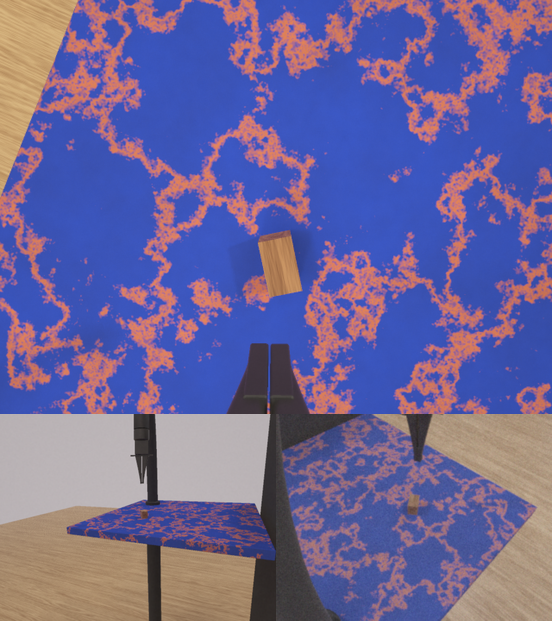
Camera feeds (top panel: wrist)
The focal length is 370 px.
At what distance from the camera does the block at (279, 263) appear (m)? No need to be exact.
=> 0.28m
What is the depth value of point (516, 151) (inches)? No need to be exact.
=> 12in
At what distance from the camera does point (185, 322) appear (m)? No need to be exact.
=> 0.31m
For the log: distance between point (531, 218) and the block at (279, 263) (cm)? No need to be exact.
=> 21cm
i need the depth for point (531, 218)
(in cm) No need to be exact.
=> 30cm
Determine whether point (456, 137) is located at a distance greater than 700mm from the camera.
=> no
